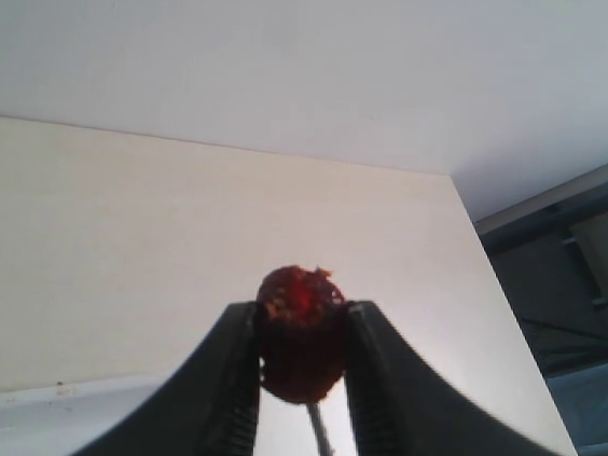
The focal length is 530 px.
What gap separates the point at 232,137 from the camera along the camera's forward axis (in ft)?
1.446

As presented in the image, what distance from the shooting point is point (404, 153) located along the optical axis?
0.636 m

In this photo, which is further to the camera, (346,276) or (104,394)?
(346,276)

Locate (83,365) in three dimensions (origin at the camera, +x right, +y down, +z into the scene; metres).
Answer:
(-0.118, 0.073, 0.289)

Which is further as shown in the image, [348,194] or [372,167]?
[372,167]

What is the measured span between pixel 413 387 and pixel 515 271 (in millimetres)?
3223

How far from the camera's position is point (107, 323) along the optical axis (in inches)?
12.11

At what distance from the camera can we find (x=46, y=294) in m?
0.290

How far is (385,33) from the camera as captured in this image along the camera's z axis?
37.7 cm

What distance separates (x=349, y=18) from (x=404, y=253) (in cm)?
31.6

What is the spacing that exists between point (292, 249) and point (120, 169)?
162mm

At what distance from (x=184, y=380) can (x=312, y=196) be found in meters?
0.432

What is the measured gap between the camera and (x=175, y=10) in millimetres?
281

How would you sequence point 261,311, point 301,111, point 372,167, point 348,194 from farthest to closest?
point 372,167 → point 348,194 → point 301,111 → point 261,311

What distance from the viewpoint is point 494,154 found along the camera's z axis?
2.577ft

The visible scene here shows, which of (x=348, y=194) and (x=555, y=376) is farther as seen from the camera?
(x=555, y=376)

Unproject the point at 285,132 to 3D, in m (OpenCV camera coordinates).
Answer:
(-0.017, -0.086, 0.468)

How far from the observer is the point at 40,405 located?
262 millimetres

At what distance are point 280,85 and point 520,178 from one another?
756 millimetres

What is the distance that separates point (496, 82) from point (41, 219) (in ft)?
1.439

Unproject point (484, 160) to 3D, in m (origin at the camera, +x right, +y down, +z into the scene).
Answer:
(0.270, -0.102, 0.797)

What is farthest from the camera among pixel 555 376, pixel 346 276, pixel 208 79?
pixel 555 376

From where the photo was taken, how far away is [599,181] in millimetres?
1203
